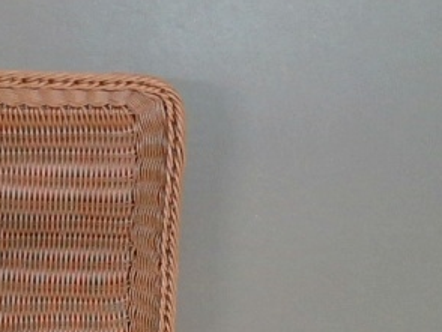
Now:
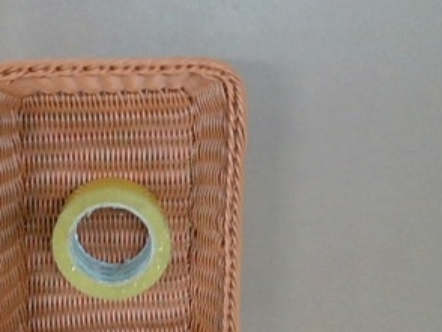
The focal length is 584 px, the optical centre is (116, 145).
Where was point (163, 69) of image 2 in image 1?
[102, 85]
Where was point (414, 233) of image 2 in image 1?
[356, 260]
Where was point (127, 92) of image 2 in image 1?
[70, 107]
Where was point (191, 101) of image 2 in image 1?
[134, 119]
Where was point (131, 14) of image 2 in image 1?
[76, 29]
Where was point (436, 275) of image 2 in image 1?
[378, 304]
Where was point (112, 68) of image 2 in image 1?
[50, 81]
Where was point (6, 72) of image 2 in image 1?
out of view
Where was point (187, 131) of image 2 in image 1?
[129, 149]
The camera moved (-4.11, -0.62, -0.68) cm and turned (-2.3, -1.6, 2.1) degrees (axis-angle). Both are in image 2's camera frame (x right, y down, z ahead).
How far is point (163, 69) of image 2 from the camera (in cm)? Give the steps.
Match in image 1: (102, 85)
Lens distortion: small
With the camera's turn undone = (102, 85) rotated by (2.3, 1.6, -2.1) degrees = (116, 61)
Shift in x = 116 - 163 = -47 px
Pixels from centre = 116 - 116 = 0 px
Depth = (focal length · move right - pixels from centre · move ahead) / shift = (584 · (-4.11) - 0 · (-0.68)) / (-47) = (-2400.24 - 0) / (-47) = -2400.24 / (-47) = 51.1 cm
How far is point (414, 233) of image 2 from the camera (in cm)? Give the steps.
Match in image 1: (356, 260)
Lens distortion: small
With the camera's turn undone = (356, 260) rotated by (2.3, 1.6, -2.1) degrees = (377, 228)
Shift in x = 377 - 414 = -37 px
Pixels from centre = 377 - 116 = 261 px
Depth = (focal length · move right - pixels from centre · move ahead) / shift = (584 · (-4.11) - 261 · (-0.68)) / (-37) = (-2400.24 - (-177.48)) / (-37) = -2222.76 / (-37) = 60.1 cm
